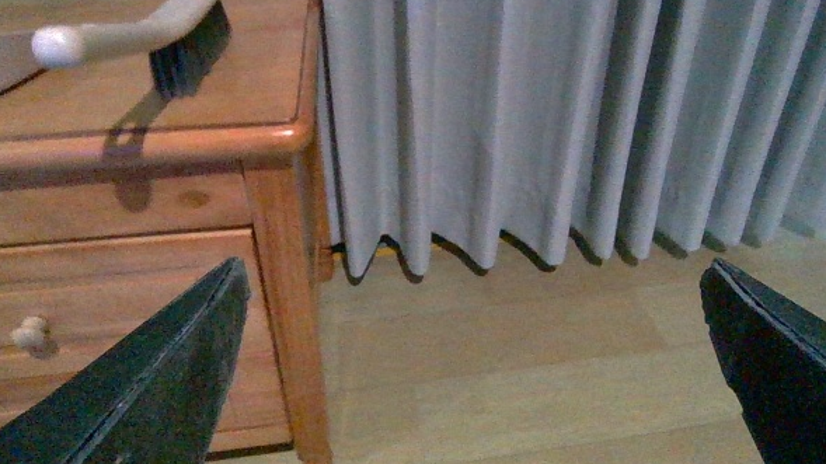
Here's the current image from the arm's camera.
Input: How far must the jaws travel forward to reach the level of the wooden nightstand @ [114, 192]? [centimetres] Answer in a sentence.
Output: Along the tool axis, the wooden nightstand @ [114, 192] sits beyond the tool tip by 26.5 cm.
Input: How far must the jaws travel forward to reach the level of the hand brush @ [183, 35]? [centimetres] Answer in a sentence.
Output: Along the tool axis, the hand brush @ [183, 35] sits beyond the tool tip by 35.6 cm.
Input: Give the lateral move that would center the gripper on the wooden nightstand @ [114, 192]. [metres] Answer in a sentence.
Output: Taken left-right from the claw, the wooden nightstand @ [114, 192] is located 0.239 m to the left.
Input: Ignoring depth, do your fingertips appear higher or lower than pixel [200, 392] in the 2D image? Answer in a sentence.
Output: The fingertips are higher in the 2D image.
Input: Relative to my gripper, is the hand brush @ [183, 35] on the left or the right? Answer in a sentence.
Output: Relative to the end effector, the hand brush @ [183, 35] falls on the left.
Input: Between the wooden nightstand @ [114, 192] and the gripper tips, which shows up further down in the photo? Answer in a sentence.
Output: The gripper tips are further down in the photo.
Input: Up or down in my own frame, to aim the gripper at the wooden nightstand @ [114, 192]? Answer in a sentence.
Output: To aim directly at the wooden nightstand @ [114, 192], the end effector must shift, in its own frame, down.
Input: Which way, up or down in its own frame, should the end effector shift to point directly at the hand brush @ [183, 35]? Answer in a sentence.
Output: For pointing at the hand brush @ [183, 35], the required vertical shift in the end effector's frame is down.
